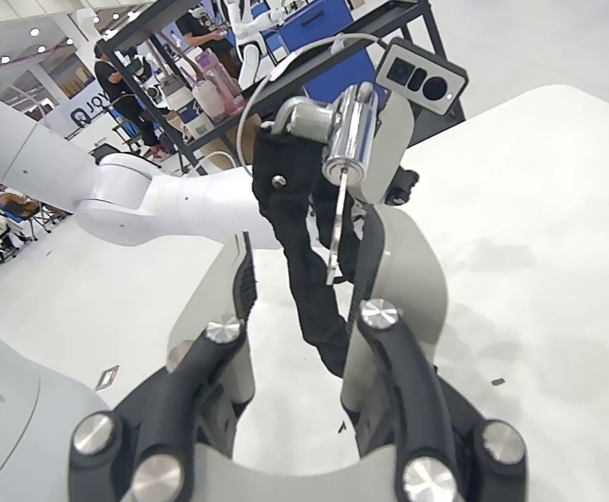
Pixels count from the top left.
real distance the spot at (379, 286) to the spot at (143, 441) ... 6.3 cm
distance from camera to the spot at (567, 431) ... 26.4 cm
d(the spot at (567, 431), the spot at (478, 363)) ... 8.6 cm
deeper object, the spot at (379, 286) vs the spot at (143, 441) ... the spot at (379, 286)
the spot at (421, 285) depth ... 9.6 cm
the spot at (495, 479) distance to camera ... 6.2 cm
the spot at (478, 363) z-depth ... 33.5 cm
